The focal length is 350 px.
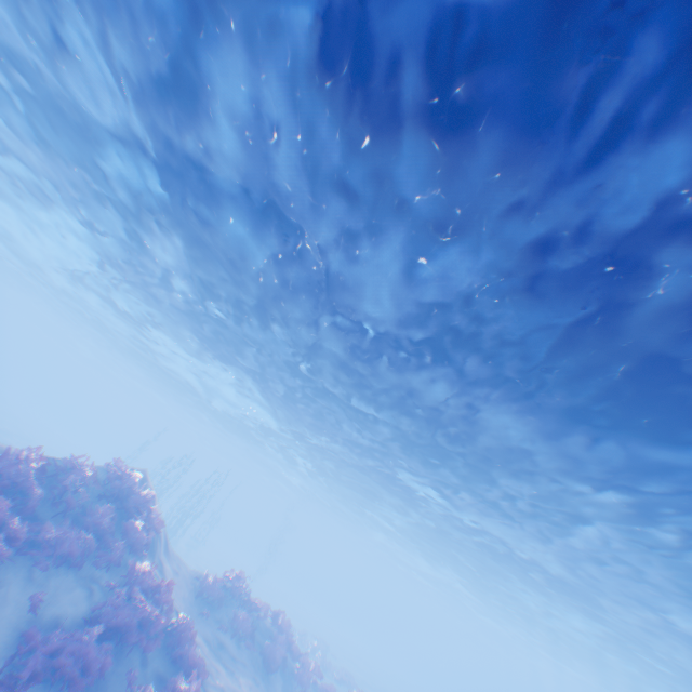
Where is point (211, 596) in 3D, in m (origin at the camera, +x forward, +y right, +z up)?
(16.03, -6.24, -11.60)

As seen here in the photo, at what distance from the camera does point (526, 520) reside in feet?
59.5

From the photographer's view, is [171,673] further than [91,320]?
No

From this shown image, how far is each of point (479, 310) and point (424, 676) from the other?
104879 millimetres

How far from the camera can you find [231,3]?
698 cm

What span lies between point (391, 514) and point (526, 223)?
32147 millimetres

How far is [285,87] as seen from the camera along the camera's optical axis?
7668 millimetres

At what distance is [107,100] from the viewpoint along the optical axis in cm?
1102

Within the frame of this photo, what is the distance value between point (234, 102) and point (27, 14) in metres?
7.56

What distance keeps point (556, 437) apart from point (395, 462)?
464 inches

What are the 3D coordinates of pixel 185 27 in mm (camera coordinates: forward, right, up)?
(7867, -3651, 7240)

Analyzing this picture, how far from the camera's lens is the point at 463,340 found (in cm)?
1064

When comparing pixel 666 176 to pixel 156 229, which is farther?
pixel 156 229

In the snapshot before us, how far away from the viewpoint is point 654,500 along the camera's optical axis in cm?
1150

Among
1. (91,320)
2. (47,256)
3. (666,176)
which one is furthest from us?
(91,320)

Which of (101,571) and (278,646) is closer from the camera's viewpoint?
(101,571)

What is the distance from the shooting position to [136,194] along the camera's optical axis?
1431 centimetres

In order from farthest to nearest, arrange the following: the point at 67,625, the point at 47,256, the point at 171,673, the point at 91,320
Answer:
1. the point at 91,320
2. the point at 47,256
3. the point at 171,673
4. the point at 67,625

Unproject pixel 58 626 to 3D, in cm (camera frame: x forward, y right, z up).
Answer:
(900, -747, -730)

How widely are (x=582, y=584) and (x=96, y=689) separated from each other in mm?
24322

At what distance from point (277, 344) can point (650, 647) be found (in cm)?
3106

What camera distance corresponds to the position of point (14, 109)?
1443 cm

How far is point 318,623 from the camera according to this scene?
48.2 metres
